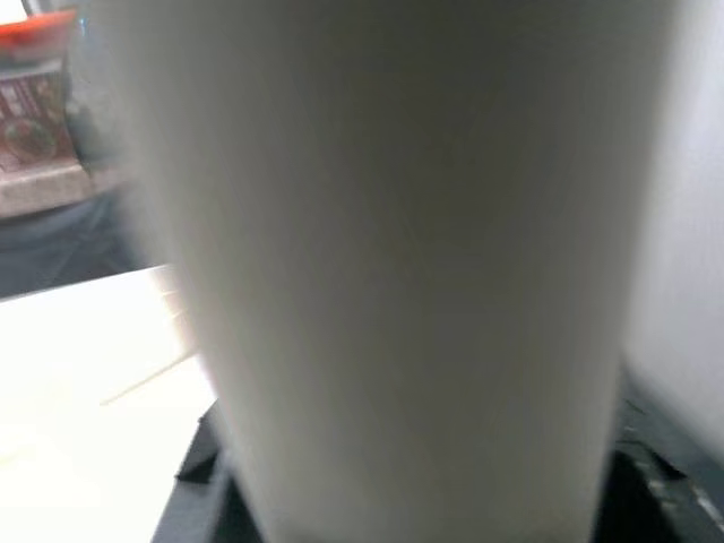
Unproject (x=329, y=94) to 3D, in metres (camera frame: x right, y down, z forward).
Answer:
(-0.003, -0.016, 0.041)

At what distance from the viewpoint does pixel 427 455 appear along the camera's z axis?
56mm

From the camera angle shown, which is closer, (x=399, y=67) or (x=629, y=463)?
(x=399, y=67)

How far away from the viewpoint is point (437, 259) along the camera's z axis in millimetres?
46

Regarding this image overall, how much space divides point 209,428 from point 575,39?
68mm

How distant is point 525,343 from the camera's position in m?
0.050

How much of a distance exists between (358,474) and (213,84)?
1.89 inches

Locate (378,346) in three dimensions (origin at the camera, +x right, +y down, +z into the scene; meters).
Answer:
(0.001, 0.008, 0.048)

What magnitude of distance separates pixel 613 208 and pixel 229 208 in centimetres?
4.0

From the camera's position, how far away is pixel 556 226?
46mm

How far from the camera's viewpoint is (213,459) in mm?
66

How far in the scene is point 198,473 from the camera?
0.213ft

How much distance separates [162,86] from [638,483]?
75 millimetres

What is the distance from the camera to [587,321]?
2.03 inches

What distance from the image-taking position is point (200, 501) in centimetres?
6.2

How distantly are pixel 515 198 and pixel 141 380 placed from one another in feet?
1.068

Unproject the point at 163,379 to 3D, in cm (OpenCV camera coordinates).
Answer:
(-13.7, 7.6, 30.9)

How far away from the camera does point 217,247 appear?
0.049m

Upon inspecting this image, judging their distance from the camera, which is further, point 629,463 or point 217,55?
point 629,463
